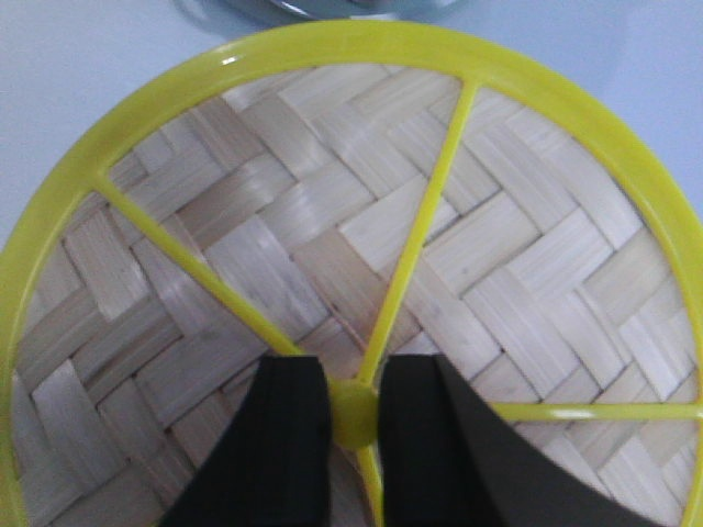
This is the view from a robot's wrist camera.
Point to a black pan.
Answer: I don't see the black pan anywhere in the frame.
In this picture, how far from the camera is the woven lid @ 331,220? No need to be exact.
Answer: Around 15 cm
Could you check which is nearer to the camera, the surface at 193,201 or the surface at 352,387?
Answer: The surface at 352,387
